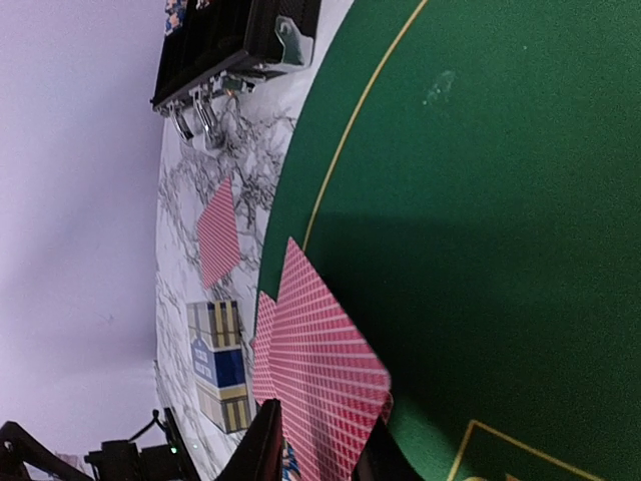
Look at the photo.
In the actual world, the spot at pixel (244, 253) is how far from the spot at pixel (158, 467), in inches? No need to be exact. ~17in.
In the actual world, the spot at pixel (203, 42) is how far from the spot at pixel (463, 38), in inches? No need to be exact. ~10in.
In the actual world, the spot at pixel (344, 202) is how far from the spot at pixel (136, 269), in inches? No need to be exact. ~20in.
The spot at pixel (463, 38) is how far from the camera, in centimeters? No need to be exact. ~8cm.
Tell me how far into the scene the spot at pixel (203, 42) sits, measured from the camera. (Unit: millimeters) ~254mm.
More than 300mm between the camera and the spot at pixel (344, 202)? No.
